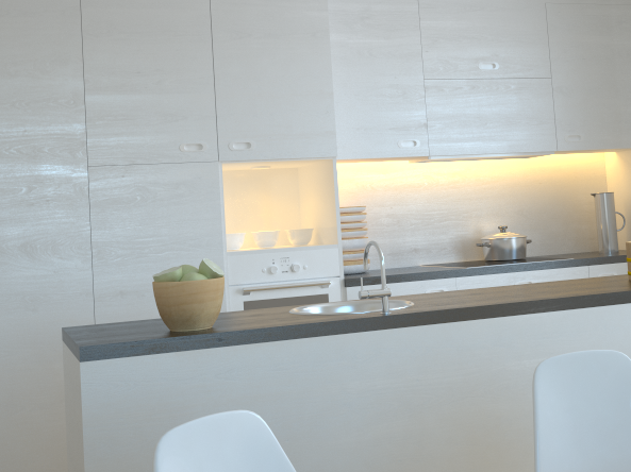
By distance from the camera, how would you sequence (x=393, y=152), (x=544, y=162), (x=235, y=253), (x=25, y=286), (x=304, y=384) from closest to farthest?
(x=304, y=384) → (x=25, y=286) → (x=235, y=253) → (x=393, y=152) → (x=544, y=162)

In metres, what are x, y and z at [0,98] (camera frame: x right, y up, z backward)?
(-1.38, 0.60, -4.11)

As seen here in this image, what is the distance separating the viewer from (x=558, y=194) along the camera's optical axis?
18.8 feet

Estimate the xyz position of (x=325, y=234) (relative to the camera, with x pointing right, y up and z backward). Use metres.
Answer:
(0.05, 0.01, -4.82)

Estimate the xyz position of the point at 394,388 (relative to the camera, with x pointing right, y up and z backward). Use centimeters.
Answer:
(23, -44, -276)

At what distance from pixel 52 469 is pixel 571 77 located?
3.42 metres

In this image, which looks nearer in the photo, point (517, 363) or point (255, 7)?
point (517, 363)

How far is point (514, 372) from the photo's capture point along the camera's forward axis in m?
2.89

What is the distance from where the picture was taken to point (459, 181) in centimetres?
550

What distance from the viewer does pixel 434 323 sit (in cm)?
280

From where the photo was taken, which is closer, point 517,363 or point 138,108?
point 517,363

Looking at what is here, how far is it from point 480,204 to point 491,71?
0.83 metres

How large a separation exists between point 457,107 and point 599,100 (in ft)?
3.04

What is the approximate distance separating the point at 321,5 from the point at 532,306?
2.26 m

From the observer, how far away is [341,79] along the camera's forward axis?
15.9 feet

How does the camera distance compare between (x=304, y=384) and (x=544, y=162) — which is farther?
(x=544, y=162)

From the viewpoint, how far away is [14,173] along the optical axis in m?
4.13

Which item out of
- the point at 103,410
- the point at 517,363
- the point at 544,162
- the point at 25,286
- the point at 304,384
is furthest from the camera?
the point at 544,162

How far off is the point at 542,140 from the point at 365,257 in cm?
264

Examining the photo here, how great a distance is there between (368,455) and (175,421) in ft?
1.86

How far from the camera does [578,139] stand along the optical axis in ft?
17.5

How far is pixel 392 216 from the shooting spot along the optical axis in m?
5.36

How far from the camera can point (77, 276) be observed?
13.8ft
